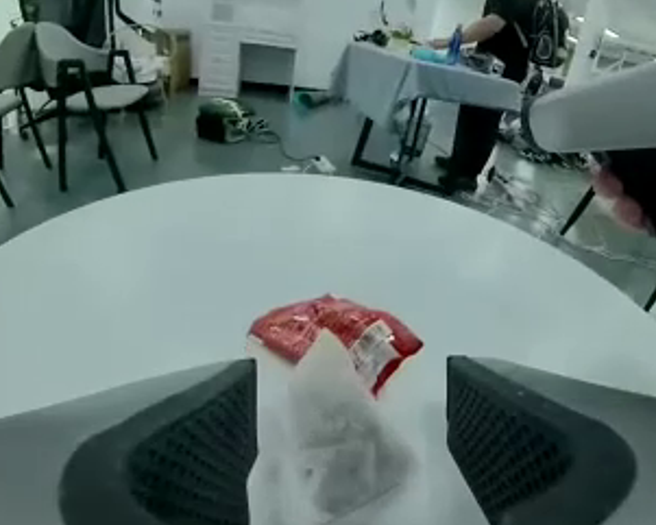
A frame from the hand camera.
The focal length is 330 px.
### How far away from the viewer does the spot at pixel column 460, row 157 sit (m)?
1.94

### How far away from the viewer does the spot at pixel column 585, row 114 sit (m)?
0.10

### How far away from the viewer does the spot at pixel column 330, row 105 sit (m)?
3.78

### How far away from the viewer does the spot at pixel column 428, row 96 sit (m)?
1.38

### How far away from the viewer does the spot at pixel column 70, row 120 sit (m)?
2.32

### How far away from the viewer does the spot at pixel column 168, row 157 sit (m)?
2.01

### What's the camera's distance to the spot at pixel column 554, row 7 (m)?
1.29

